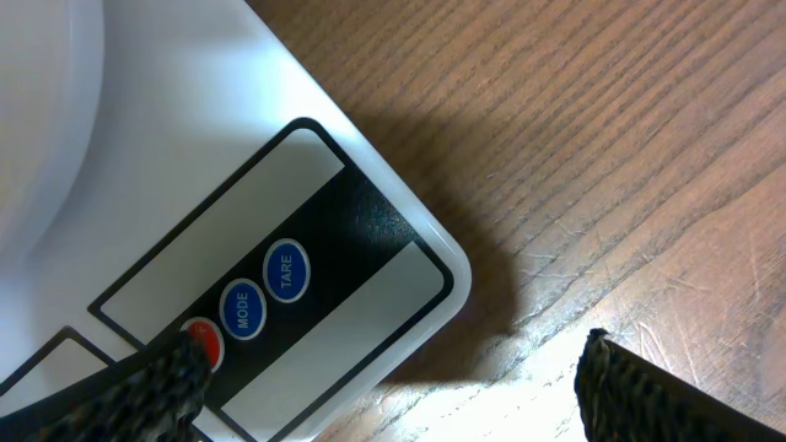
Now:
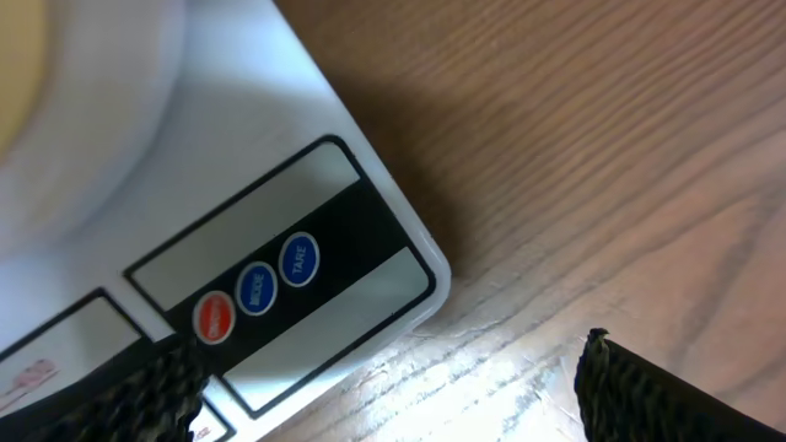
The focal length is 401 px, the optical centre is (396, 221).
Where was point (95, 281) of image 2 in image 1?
[60, 322]
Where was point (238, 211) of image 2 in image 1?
[208, 223]
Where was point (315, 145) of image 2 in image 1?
[285, 133]
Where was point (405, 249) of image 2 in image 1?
[411, 245]
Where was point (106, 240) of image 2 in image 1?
[63, 273]
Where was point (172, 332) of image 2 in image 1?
hidden
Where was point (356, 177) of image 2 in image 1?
[340, 165]
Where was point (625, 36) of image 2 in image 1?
out of view
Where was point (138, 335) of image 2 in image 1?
hidden
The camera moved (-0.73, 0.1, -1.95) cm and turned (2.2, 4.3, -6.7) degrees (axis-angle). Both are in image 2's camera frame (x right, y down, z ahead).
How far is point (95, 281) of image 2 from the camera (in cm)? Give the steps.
Same point in image 1: (60, 322)
Lens distortion: small
Corrected for the turn = (60, 322) rotated by (-2.2, -4.3, 6.7) degrees = (-10, 301)
Disparity in x = -10 - 95 = -105 px
Pixels from centre = -10 - 396 = -406 px
Depth = (focal length * move right - pixels from centre * move ahead) / disparity = (401 * (-0.73) - (-406) * (-1.95)) / (-105) = (-292.73 - 791.7) / (-105) = -1084.43 / (-105) = 10.3 cm
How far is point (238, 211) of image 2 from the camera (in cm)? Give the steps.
Same point in image 1: (208, 223)
Lens distortion: small
Corrected for the turn = (208, 223) rotated by (-2.2, -4.3, 6.7) degrees = (170, 214)
Disparity in x = 170 - 238 = -68 px
Pixels from centre = 170 - 396 = -226 px
Depth = (focal length * move right - pixels from centre * move ahead) / disparity = (401 * (-0.73) - (-226) * (-1.95)) / (-68) = (-292.73 - 440.7) / (-68) = -733.43 / (-68) = 10.8 cm
